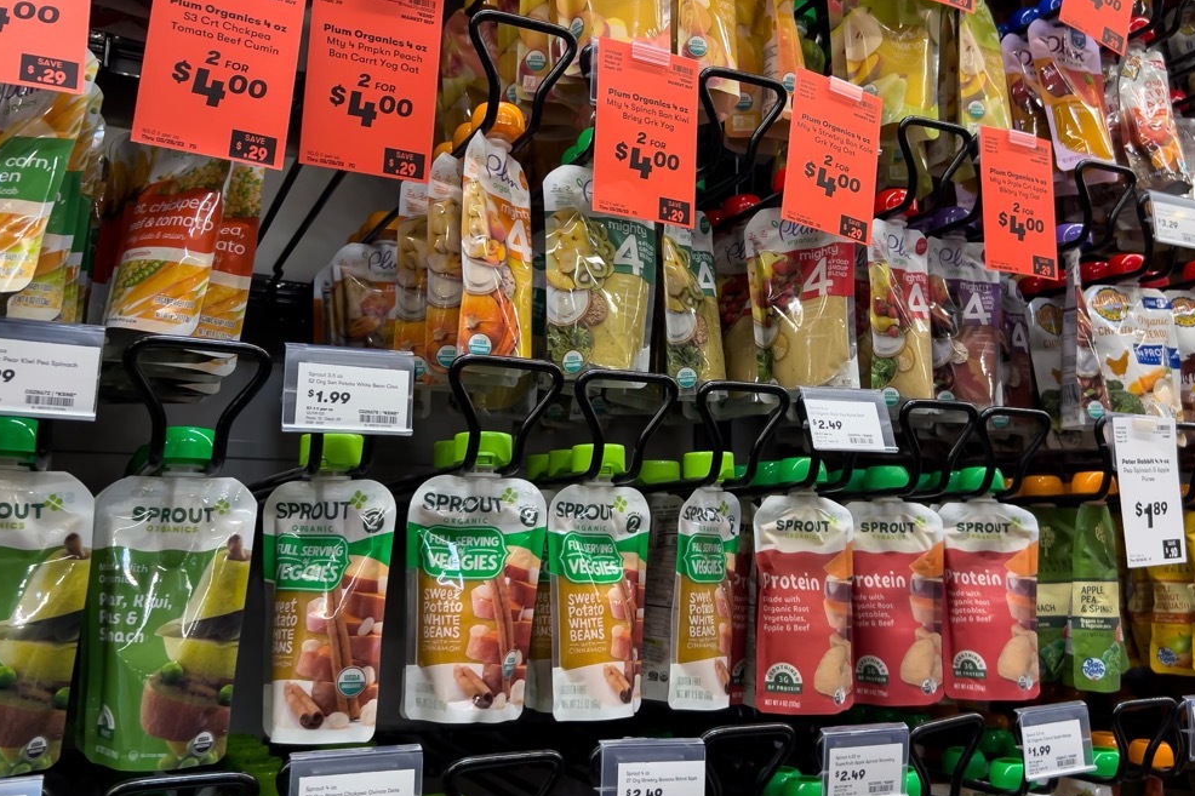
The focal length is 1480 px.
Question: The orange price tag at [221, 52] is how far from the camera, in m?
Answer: 0.667 meters

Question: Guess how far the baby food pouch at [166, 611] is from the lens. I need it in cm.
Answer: 62.4 centimeters

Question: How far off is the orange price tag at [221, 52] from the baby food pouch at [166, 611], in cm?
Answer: 24.7 centimeters

